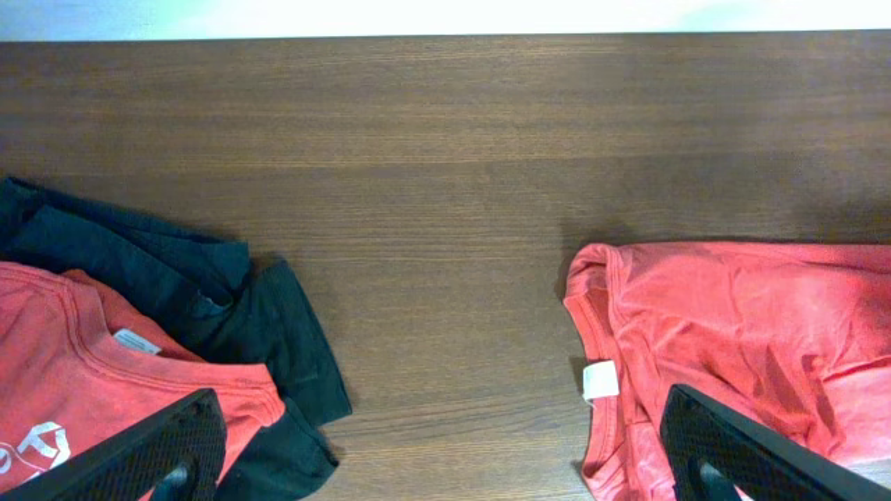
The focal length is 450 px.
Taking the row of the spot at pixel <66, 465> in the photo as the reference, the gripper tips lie above it.
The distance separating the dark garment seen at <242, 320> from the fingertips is 36 cm.
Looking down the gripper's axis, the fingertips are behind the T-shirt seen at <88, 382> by 17 cm.
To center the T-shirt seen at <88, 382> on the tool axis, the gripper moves 25 cm left and 15 cm down.
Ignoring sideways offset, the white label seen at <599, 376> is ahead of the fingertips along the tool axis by 27 cm.
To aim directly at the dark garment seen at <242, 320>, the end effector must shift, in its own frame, down.
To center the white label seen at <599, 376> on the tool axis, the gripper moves 15 cm right and 23 cm down.
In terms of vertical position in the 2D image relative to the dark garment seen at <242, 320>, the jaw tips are further down.
